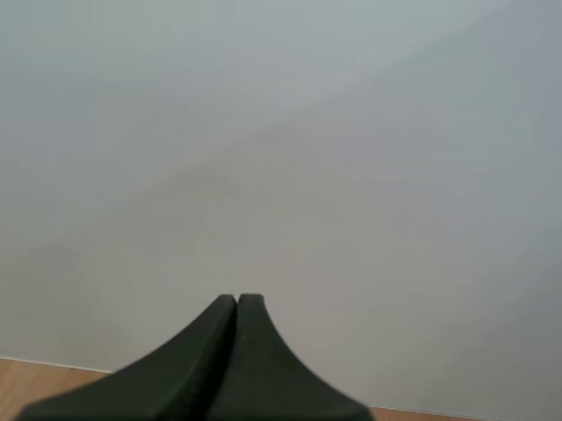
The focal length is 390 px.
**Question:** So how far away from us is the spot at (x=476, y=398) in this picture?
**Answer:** 17.8 in

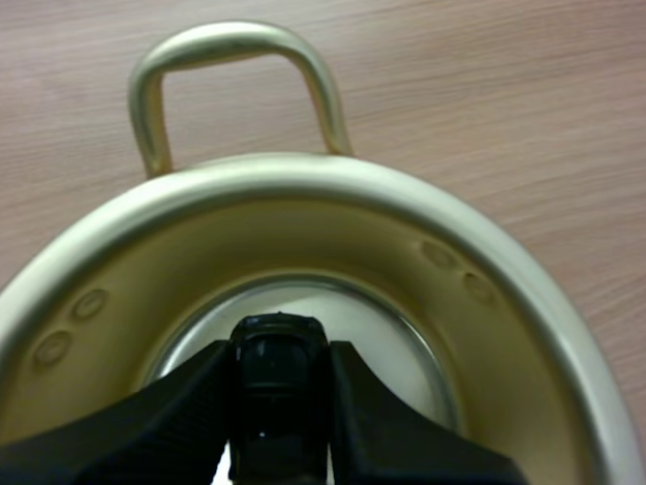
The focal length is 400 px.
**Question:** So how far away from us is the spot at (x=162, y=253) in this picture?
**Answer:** 4.7 in

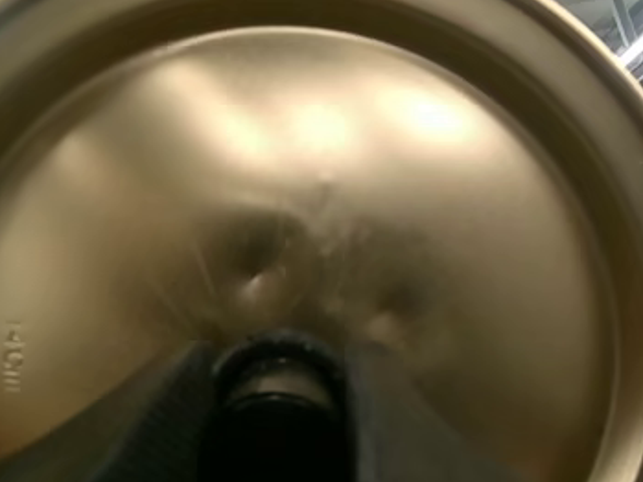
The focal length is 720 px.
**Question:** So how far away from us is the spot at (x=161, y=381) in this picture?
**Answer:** 4.2 in

